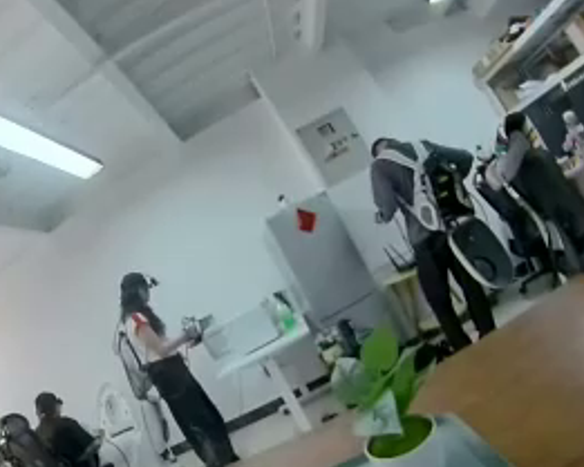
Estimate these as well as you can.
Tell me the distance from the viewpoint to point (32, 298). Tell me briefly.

2.95 m from the camera.

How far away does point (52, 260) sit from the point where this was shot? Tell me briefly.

Estimated at 3.00 m.

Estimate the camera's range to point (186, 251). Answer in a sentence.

I'd say 2.98 m.

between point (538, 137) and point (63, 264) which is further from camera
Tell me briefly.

point (63, 264)

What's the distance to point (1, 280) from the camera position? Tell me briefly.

Maybe 2.99 m.

